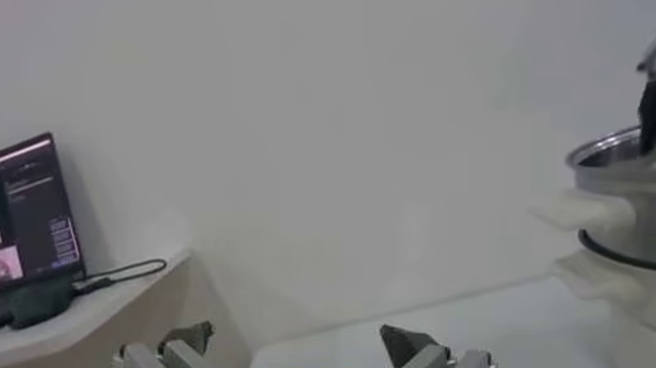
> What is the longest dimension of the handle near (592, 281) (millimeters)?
75
